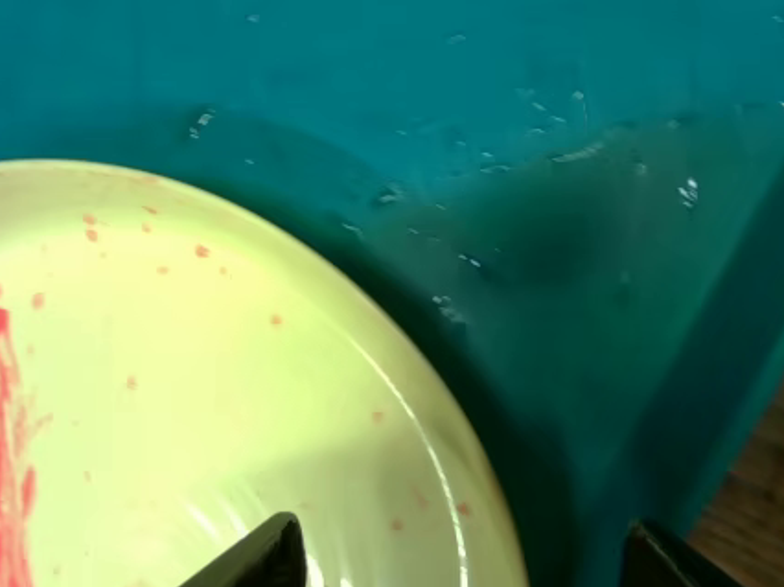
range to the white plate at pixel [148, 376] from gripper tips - 78 millimetres
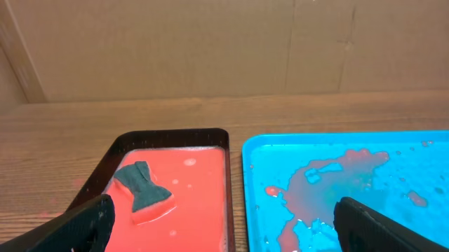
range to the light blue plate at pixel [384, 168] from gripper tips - 353 millimetres
